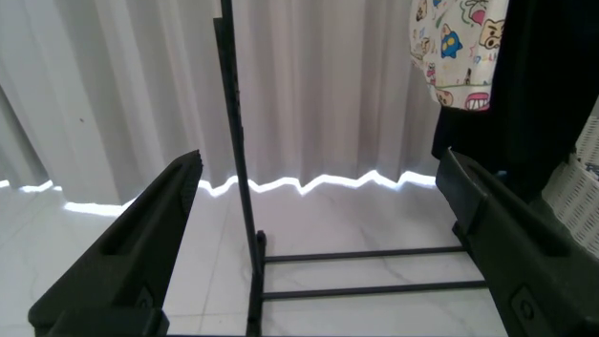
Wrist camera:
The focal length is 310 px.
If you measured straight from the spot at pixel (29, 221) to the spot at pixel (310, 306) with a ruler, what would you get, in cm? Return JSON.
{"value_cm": 104.5}
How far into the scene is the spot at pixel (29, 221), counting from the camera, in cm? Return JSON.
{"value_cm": 109.6}
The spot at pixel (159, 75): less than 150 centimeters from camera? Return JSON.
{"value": true}
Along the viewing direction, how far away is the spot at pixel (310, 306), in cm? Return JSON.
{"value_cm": 85.5}
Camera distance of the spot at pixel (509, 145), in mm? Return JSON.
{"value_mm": 688}
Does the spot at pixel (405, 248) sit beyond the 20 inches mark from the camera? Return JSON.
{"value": true}
